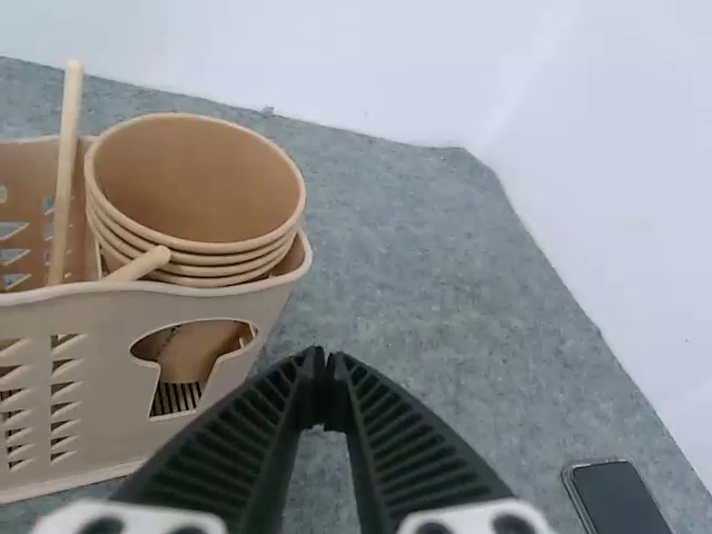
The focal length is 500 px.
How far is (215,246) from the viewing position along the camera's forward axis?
0.534ft

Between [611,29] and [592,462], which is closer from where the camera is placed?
[592,462]

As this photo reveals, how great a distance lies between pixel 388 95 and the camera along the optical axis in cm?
62.6

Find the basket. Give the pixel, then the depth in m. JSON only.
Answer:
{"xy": [111, 334], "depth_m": 0.175}

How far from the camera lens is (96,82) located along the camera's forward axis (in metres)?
0.49

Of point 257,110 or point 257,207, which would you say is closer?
point 257,207

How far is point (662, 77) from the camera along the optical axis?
1.677 feet

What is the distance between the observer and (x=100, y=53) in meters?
0.49

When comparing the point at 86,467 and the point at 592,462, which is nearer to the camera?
the point at 86,467

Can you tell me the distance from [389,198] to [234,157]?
0.34 metres

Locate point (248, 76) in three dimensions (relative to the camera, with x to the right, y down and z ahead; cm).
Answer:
(-11.2, -20.6, 55.3)

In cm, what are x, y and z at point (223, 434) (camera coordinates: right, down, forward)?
(-2.4, 3.2, 9.6)

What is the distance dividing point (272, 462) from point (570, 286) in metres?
0.57

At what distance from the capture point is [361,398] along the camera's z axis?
0.11 m

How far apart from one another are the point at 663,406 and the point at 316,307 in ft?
1.20

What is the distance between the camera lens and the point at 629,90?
0.54 meters

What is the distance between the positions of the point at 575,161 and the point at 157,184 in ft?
1.73

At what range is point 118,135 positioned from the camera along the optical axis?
0.614 ft
